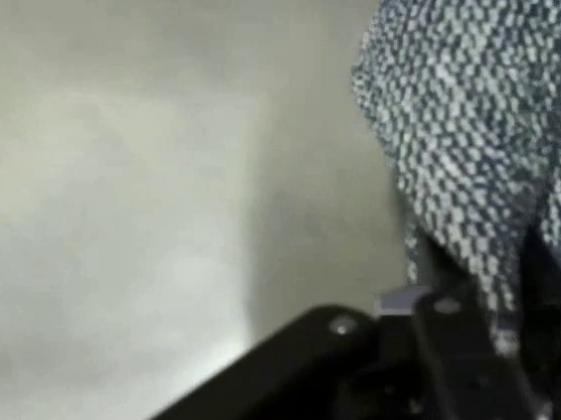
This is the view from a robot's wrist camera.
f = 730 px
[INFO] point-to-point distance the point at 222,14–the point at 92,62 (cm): 4.4
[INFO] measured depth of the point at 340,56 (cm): 24.7
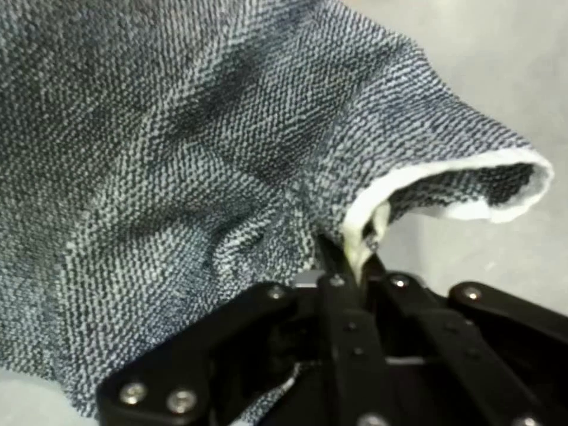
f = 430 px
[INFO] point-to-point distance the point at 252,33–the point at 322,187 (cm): 7.9
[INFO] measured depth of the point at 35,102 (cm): 18.5
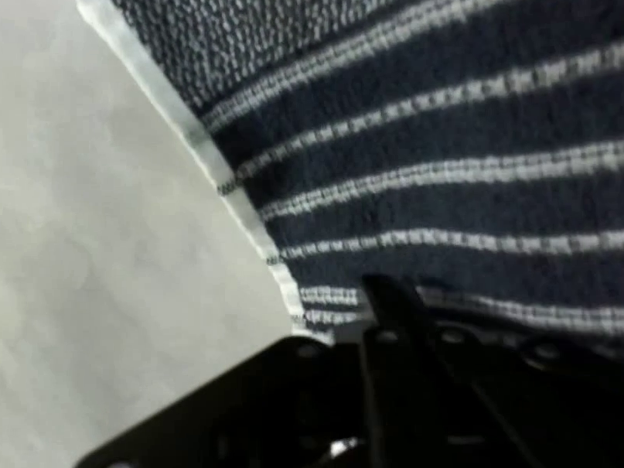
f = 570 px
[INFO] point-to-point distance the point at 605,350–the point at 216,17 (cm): 13.7
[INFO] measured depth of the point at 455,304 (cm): 16.5
